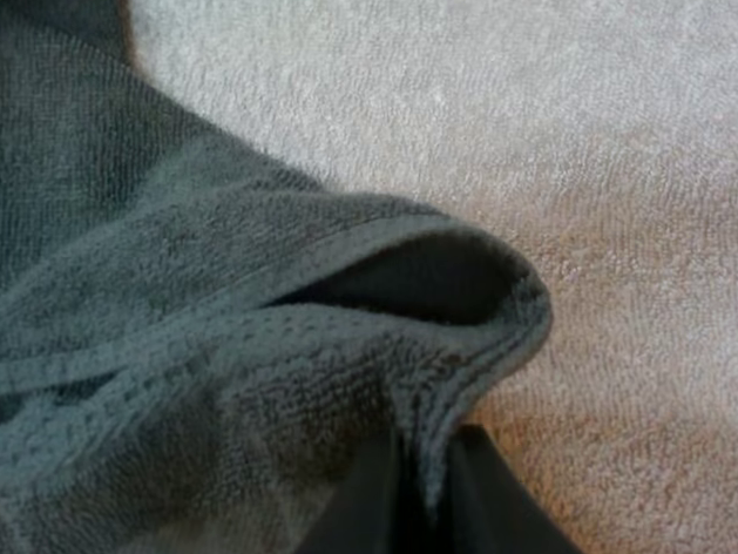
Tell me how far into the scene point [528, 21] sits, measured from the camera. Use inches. 10.1
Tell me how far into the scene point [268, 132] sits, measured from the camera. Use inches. 10.0
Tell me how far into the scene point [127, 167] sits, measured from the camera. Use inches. 7.6
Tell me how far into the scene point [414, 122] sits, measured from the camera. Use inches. 9.9
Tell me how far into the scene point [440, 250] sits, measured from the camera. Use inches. 5.3
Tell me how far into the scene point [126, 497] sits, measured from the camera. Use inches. 6.0
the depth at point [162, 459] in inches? 5.8
